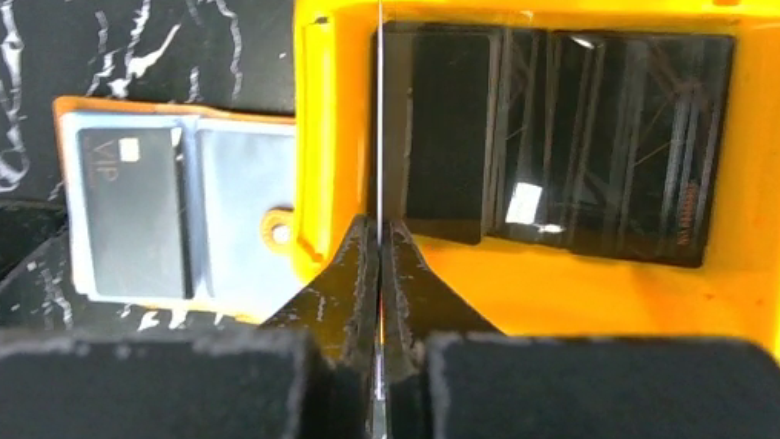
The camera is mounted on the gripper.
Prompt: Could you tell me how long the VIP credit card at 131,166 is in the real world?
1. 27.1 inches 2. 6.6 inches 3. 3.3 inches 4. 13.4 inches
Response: 3. 3.3 inches

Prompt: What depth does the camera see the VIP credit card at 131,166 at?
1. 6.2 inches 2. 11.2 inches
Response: 2. 11.2 inches

